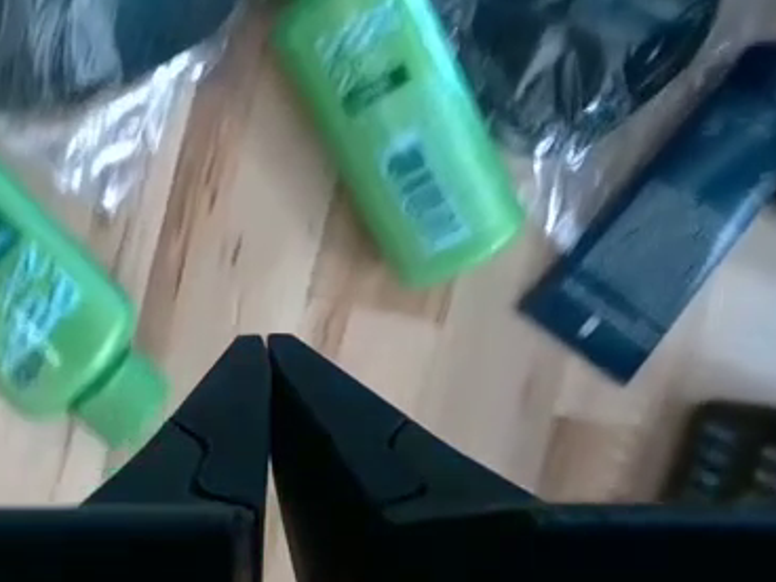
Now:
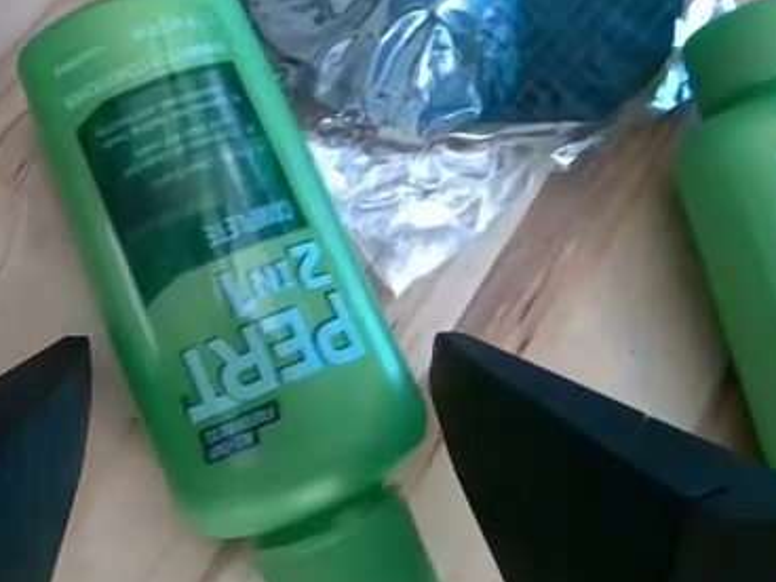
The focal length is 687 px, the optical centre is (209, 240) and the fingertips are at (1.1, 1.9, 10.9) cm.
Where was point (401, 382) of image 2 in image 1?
[115, 295]
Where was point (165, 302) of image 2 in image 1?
out of view
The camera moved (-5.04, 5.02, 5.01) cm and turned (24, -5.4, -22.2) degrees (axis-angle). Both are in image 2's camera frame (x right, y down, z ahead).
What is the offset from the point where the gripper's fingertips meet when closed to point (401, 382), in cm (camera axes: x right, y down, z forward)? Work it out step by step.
Match in image 1: (115, 295)
Lens distortion: small
Without the rotation = (115, 295) rotated by (-24, 5.4, 22.2) degrees = (97, 570)
Disparity in x = 97 - 401 = -304 px
Pixels from centre = 97 - 209 = -112 px
Depth = (focal length * move right - pixels from centre * move ahead) / disparity = (687 * (-5.04) - (-112) * 5.01) / (-304) = (-3462.48 - (-561.12)) / (-304) = -2901.36 / (-304) = 9.5 cm
Right of the camera = (x - centre x) * depth / focal length = (401 - 209) * 9.5 / 687 = 2.7 cm
Down from the camera = (y - centre y) * depth / focal length = (382 - 240) * 9.5 / 687 = 2.0 cm
From the fingertips = (right, down, depth) - fingertips = (2.7, 2.0, 9.5) - (1.1, 1.9, 10.9) = (1.6, 0.1, -1.4) cm
Would closing now pinch that exact spot? yes
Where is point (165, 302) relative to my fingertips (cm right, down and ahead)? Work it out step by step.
Match in image 1: out of view, so can't triangulate
Depth: about 9.3 cm
Right of the camera = (x - centre x) * depth / focal length = (165 - 209) * 9.3 / 687 = -0.6 cm
Down from the camera = (y - centre y) * depth / focal length = (302 - 240) * 9.3 / 687 = 0.8 cm
From the fingertips = (right, down, depth) - fingertips = (-0.6, 0.8, 9.3) - (1.1, 1.9, 10.9) = (-1.7, -1.1, -1.6) cm
Would closing now pinch that exact spot? maybe
